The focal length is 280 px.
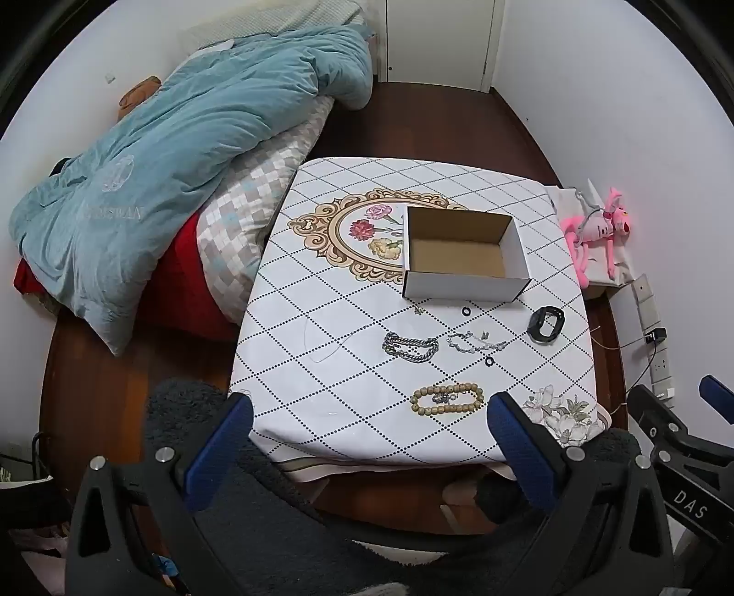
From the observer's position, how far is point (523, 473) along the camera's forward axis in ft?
0.243

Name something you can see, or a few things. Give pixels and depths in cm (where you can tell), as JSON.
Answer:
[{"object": "table", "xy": [348, 294], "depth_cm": 41.8}, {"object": "chunky silver chain", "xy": [410, 346]}]

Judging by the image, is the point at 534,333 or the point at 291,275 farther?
the point at 291,275

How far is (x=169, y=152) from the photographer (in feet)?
1.191

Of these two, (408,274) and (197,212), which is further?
(197,212)

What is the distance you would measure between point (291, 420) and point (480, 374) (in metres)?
0.263

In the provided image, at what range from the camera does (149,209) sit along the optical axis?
0.362m

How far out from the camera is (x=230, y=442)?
83 mm

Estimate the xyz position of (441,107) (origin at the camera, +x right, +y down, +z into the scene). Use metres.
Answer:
(0.497, -1.422, 1.528)

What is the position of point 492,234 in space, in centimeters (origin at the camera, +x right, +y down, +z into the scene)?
(20.6, -13.1, 43.1)

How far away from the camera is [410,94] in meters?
1.626

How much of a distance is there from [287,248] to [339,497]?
65.5cm

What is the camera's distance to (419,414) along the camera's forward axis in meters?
0.342

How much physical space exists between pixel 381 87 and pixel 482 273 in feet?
7.033

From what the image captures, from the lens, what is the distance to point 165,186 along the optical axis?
36.5 centimetres

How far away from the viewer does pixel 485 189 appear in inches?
20.24

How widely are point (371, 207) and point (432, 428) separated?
38.4 centimetres

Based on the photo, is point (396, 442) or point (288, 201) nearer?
point (396, 442)
